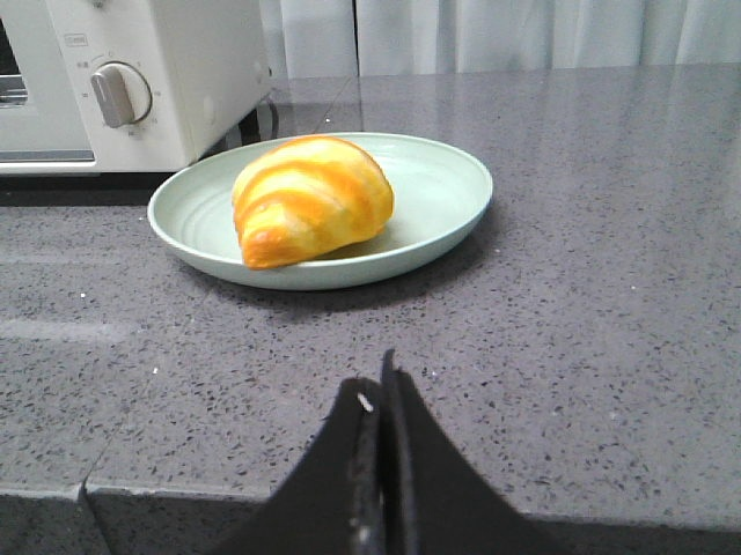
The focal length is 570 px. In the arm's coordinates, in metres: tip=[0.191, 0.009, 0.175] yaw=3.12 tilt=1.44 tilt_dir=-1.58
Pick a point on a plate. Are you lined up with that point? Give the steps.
Plate: pixel (440, 184)
Where the gripper would land if lowered vertically: below the picture
Error right in the picture ≈ 0.039 m
Error up in the picture ≈ 0.262 m
Picture right, in the arm's axes = (cos(yaw), sin(yaw)) = (cos(3.12), sin(3.12)) = (-1.000, 0.022)
Picture up, in the arm's axes = (-sin(yaw), cos(yaw)) = (-0.022, -1.000)
Move = error right × picture right + error up × picture up = 0.039 × (-1.000, 0.022) + 0.262 × (-0.022, -1.000) = (-0.045, -0.261) m
New position = tip + move = (0.191, 0.009) + (-0.045, -0.261) = (0.146, -0.252) m
Distance to move = √((-0.045)² + (-0.261)²) = 0.265 m
Lined up (within 0.02 m)? 0.265 ≥ 0.02, so no
